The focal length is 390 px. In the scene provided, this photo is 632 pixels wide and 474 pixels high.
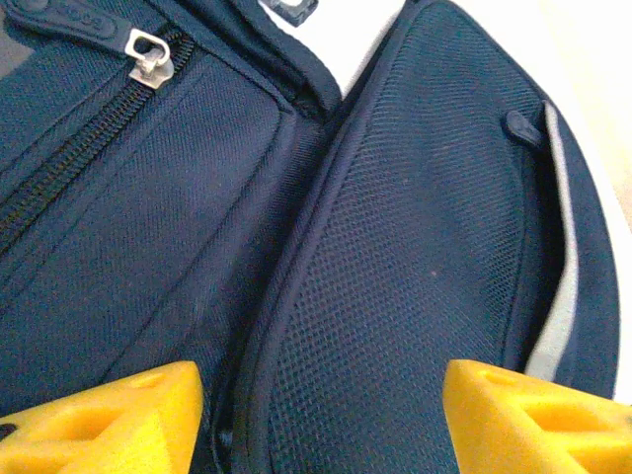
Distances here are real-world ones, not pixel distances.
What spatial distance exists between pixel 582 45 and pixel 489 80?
531mm

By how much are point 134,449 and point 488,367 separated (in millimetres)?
71

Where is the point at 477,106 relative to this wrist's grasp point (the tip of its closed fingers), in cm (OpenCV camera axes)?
(7.8, -9.9, 9.8)

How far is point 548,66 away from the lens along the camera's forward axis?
533 millimetres

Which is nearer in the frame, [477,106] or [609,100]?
[477,106]

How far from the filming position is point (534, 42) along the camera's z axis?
1.728 ft

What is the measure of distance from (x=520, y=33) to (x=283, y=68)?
509 mm

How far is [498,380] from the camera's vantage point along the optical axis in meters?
0.080

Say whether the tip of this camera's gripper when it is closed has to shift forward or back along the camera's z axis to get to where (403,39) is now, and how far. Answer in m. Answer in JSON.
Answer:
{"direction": "forward", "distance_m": 0.074}

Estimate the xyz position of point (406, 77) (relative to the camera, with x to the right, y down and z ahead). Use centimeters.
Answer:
(3.7, -6.6, 16.1)

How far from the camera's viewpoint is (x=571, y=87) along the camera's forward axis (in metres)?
0.569

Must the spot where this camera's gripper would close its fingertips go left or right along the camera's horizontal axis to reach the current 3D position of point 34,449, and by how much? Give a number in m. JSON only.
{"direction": "left", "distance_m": 0.045}

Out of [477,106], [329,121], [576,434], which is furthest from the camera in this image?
[477,106]

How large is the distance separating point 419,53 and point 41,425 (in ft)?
0.595

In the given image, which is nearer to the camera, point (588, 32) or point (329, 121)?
point (329, 121)

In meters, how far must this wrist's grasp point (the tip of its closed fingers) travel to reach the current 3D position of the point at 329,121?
0.095

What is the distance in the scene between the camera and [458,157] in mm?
171

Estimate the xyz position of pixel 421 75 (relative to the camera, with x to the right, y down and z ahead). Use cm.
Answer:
(4.6, -7.0, 16.9)

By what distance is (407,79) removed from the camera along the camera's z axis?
0.162m

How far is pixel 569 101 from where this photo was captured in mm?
548

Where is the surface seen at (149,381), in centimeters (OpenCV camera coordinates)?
(-3.5, 3.1, 8.1)

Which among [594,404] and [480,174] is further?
[480,174]

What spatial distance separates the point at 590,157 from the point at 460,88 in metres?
0.481

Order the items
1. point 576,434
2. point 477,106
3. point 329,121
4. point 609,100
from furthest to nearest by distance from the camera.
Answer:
point 609,100
point 477,106
point 329,121
point 576,434

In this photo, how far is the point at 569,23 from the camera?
586mm

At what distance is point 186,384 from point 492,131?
18.0 cm

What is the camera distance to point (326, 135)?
14.6 cm
